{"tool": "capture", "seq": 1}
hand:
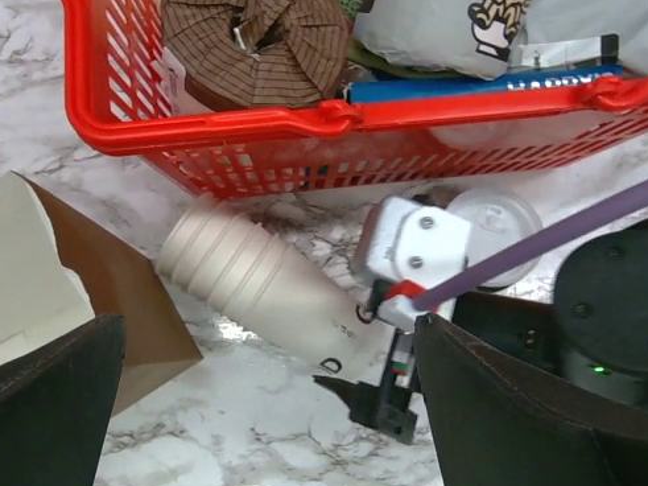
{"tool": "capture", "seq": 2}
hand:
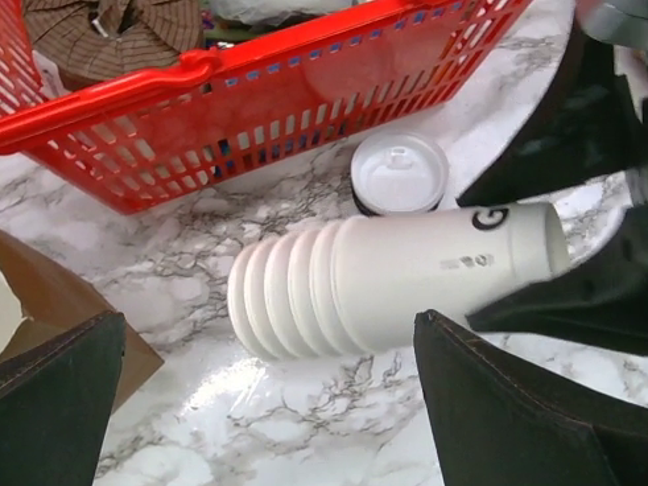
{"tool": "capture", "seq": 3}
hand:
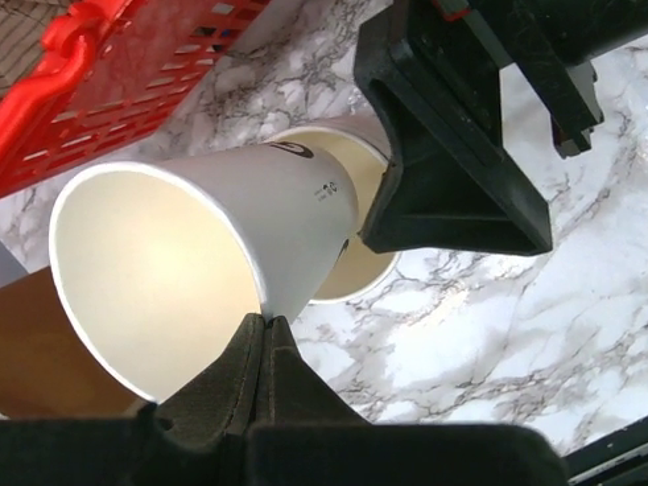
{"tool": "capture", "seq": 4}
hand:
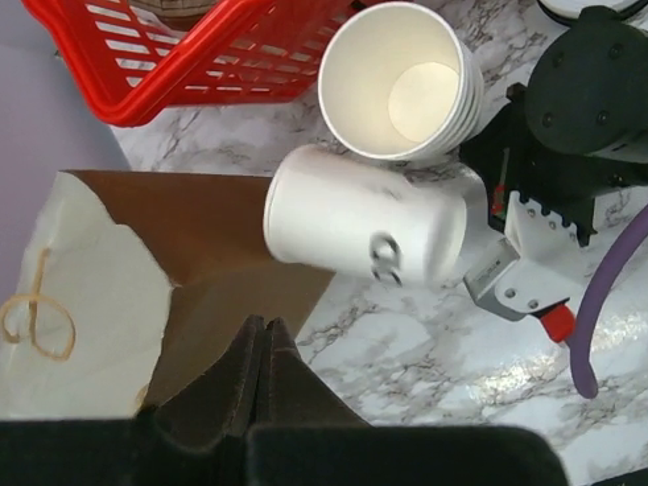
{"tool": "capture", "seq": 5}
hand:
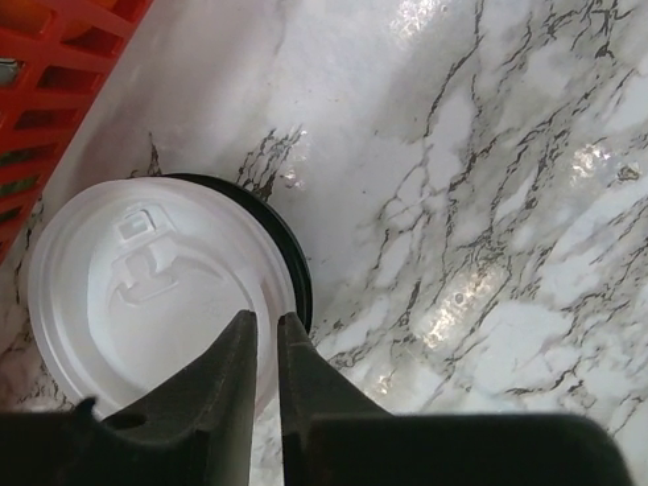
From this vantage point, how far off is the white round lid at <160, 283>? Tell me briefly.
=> About 16.9 centimeters.
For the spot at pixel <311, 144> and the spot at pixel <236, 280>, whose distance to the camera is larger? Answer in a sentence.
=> That would be the spot at pixel <311, 144>.
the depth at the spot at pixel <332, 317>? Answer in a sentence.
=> It's 21.1 centimeters away.
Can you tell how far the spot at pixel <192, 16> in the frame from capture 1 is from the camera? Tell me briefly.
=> Somewhere near 30.4 centimeters.
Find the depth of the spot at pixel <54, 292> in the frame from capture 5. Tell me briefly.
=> Roughly 16.8 centimeters.
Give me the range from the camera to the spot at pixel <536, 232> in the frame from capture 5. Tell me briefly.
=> Roughly 19.6 centimeters from the viewpoint.
